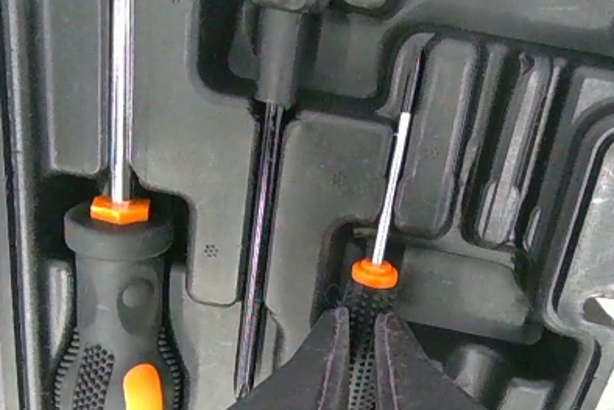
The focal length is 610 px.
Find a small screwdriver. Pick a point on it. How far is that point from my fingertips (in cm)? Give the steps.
Where the fingertips would meet: at (361, 325), depth ≈ 14.9 cm
Small screwdriver: at (370, 292), depth ≈ 14.2 cm
Forward = object depth - fingertip depth = 14.2 - 14.9 = -0.7 cm
Right of the fingertips ≈ 0.2 cm
Down from the fingertips ≈ -0.8 cm
Distance = √(forward² + right² + down²) = √((-0.7)² + 0.2² + (-0.8)²) = 1.1 cm
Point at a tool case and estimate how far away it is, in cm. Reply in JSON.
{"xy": [571, 2], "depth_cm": 13.3}
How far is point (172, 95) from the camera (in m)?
0.132
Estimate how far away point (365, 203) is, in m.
0.138
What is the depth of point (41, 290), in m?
0.151
